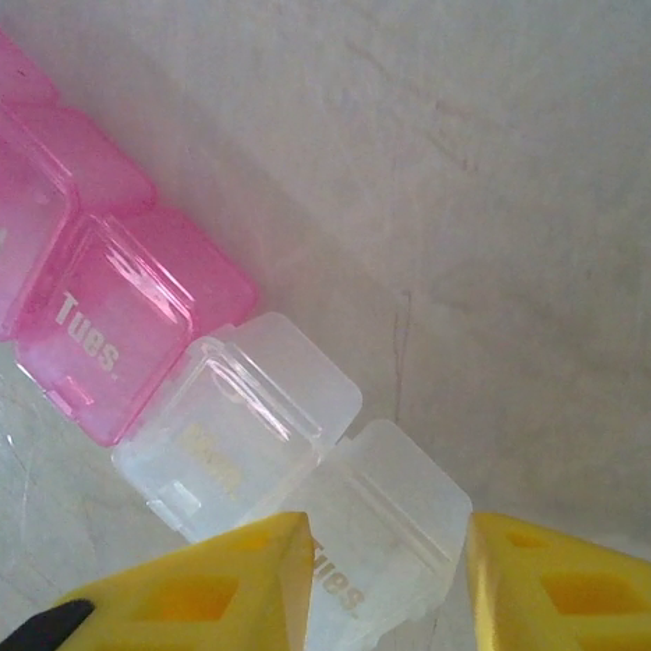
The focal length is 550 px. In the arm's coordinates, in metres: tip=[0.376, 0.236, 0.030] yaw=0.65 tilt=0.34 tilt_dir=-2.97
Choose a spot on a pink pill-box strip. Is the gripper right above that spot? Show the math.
Pink pill-box strip: at (66, 261)
Going straight down, the gripper lands at: (388, 543)
Error right in the picture ≈ -0.057 m
Error up in the picture ≈ 0.047 m
Picture right, in the arm's axes = (cos(yaw), sin(yaw)) = (cos(0.65), sin(0.65)) = (0.796, 0.605)
Picture up, in the arm's axes = (-sin(yaw), cos(yaw)) = (-0.605, 0.796)
Move = error right * picture right + error up * picture up = -0.057 * (0.796, 0.605) + 0.047 * (-0.605, 0.796) = (-0.074, 0.003) m
New position = tip + move = (0.376, 0.236) + (-0.074, 0.003) = (0.302, 0.239) m
Length of the move = sqrt((-0.074)^2 + 0.003^2) = 0.074 m
Lined up (within 0.02 m)? 0.074 >= 0.02, so no
